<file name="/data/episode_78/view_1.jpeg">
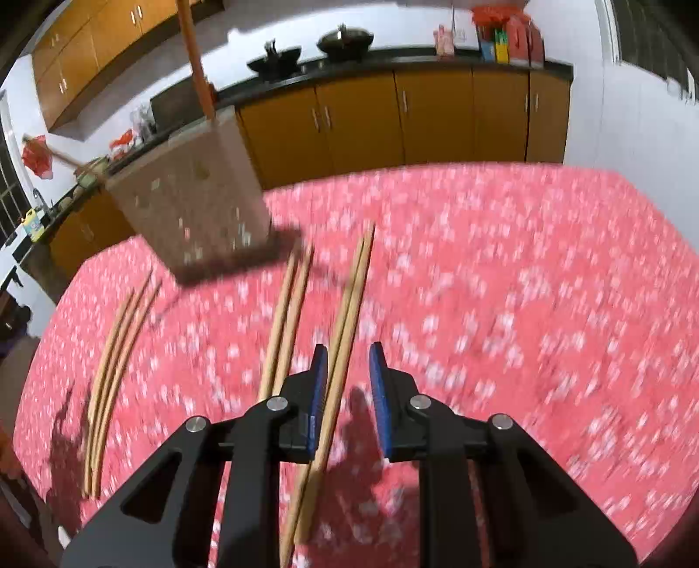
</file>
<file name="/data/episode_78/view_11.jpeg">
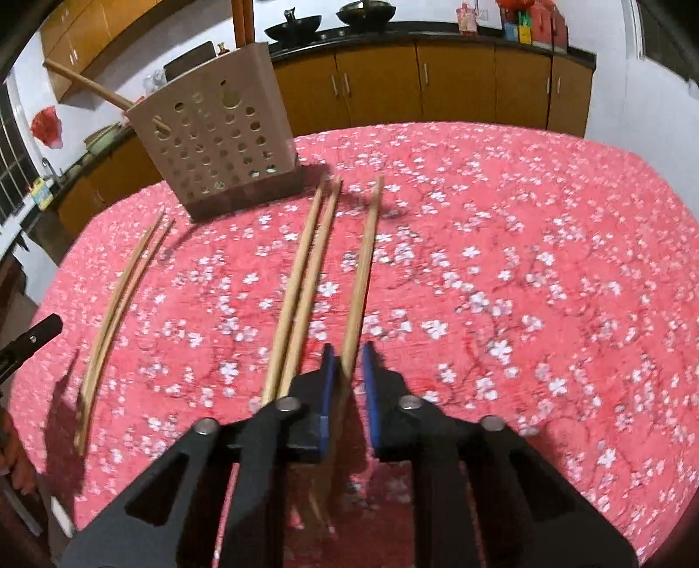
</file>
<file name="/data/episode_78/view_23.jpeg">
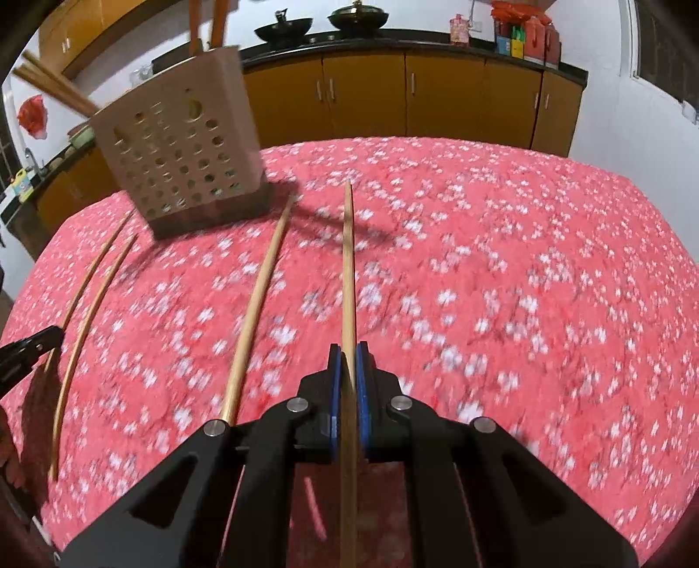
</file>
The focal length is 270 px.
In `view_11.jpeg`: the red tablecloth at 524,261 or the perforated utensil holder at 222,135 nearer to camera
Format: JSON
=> {"answer": "red tablecloth"}
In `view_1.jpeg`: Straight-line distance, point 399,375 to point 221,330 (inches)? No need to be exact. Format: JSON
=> {"answer_in": 7}
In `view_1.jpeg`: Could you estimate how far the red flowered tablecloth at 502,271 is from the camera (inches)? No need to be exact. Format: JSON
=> {"answer_in": 8}
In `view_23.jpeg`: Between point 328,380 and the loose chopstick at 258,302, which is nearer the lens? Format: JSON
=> {"answer": "point 328,380"}
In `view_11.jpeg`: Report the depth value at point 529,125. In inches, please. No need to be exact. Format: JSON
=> {"answer_in": 43}
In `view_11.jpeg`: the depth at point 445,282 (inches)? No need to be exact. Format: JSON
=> {"answer_in": 6}
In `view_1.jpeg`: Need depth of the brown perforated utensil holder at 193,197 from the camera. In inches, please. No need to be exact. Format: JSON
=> {"answer_in": 8}
